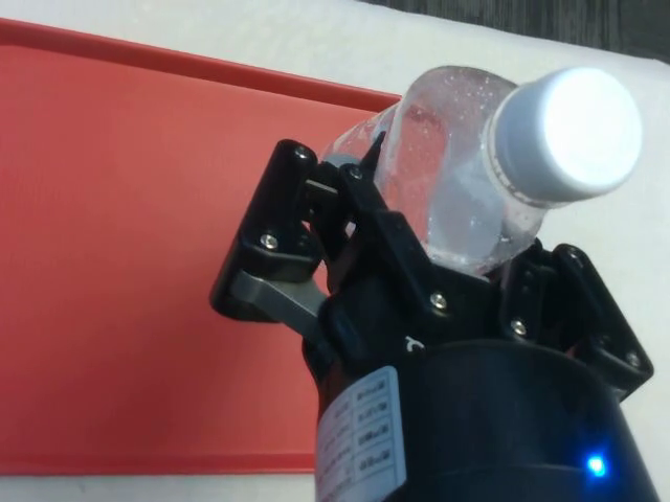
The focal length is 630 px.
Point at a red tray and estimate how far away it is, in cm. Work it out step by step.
Position in the image: (136, 146)
Endpoints: (198, 58), (198, 472)
Apparent size = 472 - 58 = 414 px
Actual size ~ 26.1 cm
Depth = focal length * actual size / apparent size = 630 * 26.1 / 414 = 39.7 cm
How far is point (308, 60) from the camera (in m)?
0.452
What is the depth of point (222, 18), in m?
0.435
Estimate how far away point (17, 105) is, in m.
0.385
